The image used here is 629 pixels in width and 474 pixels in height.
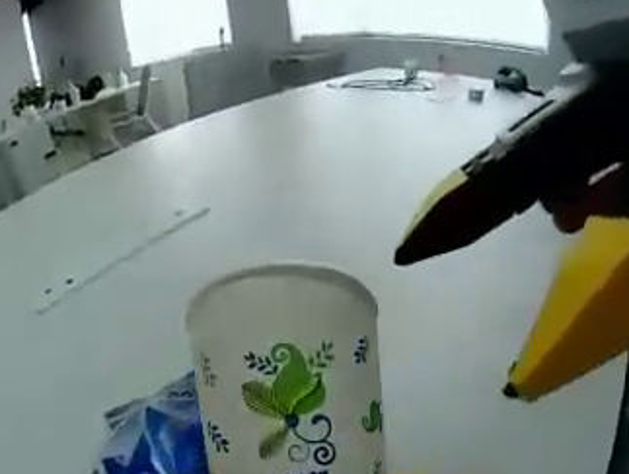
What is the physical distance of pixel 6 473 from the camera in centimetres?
22.6

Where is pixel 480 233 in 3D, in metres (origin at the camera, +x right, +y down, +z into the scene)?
(0.073, -0.003, 0.173)

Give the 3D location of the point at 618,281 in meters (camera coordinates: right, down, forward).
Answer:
(0.061, 0.006, 0.066)

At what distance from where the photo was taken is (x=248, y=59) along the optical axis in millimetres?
2239

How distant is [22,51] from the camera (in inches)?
171.74

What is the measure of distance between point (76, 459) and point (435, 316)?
1.092ft

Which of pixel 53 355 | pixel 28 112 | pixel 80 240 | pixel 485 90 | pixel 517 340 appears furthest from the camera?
pixel 28 112

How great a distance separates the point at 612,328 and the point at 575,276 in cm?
1.4

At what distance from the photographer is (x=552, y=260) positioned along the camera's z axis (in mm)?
427

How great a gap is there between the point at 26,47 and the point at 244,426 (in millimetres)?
6583

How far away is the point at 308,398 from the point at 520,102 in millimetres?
1459

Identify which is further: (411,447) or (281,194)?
(281,194)

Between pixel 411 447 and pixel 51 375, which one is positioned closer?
pixel 411 447

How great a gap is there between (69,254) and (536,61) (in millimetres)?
2407

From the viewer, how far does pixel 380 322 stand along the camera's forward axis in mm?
361

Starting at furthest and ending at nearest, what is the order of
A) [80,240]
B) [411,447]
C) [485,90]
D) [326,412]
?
[485,90] → [80,240] → [411,447] → [326,412]

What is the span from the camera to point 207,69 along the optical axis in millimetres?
2276

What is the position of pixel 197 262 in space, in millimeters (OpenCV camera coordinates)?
(-140, 28, 479)

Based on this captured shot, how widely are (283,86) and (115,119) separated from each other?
5.416 ft

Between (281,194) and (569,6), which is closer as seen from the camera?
(569,6)

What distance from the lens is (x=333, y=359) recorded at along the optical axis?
0.357 feet

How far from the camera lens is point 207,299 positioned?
11.8 cm

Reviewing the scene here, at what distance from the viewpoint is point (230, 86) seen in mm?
2323
